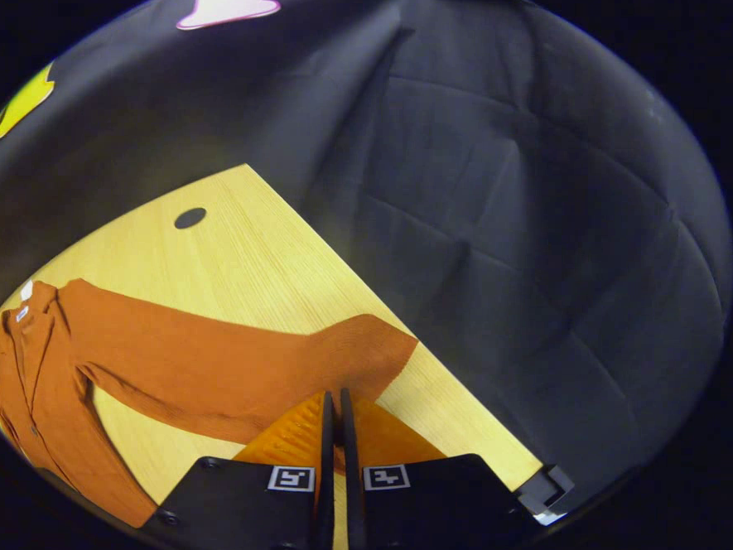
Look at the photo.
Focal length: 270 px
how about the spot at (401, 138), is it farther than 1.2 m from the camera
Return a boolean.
false
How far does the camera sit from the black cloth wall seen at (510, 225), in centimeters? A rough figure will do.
around 46 cm
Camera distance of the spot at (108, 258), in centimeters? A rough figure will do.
around 27 cm
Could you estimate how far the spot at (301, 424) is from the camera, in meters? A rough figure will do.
around 0.10 m
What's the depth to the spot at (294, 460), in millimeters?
around 72 mm
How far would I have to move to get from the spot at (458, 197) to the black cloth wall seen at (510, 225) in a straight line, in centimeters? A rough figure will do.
around 13 cm
